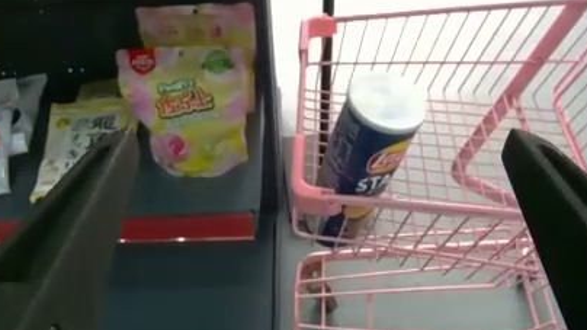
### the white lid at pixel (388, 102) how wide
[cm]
6.7

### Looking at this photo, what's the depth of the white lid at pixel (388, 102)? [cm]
38.5

